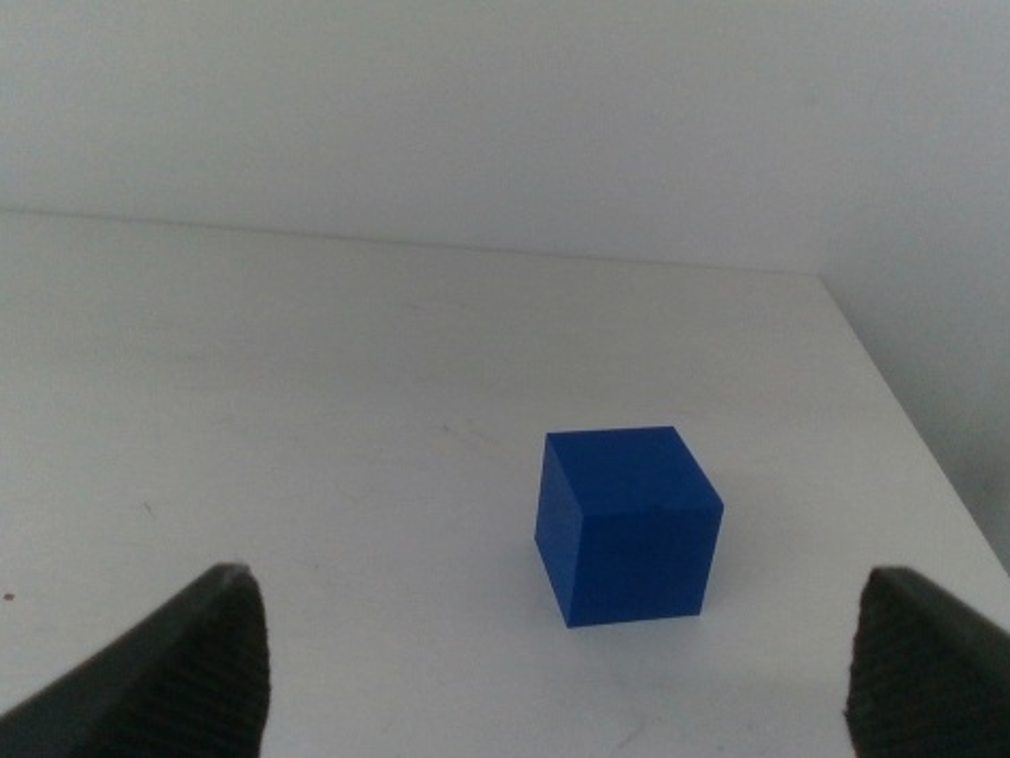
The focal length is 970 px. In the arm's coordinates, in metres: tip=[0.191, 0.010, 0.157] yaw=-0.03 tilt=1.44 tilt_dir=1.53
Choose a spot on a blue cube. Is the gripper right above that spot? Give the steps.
Blue cube: pixel (627, 524)
Spot straight below the gripper: below the picture
Gap right in the picture ≈ 0.042 m
Gap up in the picture ≈ 0.173 m
Picture right, in the arm's axes = (cos(yaw), sin(yaw)) = (cos(-0.03), sin(-0.03)) = (1.000, -0.030)
Picture up, in the arm's axes = (-sin(yaw), cos(yaw)) = (0.030, 1.000)
Move = gap right × picture right + gap up × picture up = 0.042 × (1.000, -0.030) + 0.173 × (0.030, 1.000) = (0.047, 0.172) m
New position = tip + move = (0.191, 0.010) + (0.047, 0.172) = (0.238, 0.182) m
Length of the move = √(0.047² + 0.172²) = 0.178 m
Lined up (within 0.02 m)? 0.178 ≥ 0.02, so no
